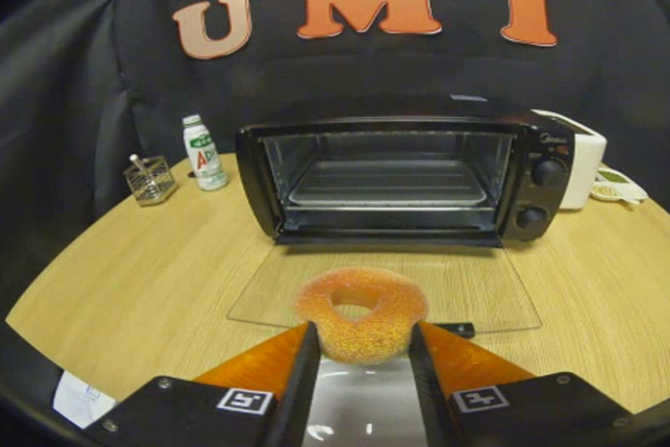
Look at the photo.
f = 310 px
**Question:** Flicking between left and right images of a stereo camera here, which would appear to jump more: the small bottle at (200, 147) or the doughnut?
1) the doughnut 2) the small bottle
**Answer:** 1) the doughnut

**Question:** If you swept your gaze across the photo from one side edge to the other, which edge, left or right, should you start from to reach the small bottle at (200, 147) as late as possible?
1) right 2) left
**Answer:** 1) right

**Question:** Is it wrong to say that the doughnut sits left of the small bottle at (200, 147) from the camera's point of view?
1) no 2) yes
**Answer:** 2) yes

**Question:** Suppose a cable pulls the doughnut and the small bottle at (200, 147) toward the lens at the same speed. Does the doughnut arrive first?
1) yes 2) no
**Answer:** 1) yes

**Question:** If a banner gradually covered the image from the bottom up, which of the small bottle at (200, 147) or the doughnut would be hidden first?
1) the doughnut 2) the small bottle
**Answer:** 1) the doughnut

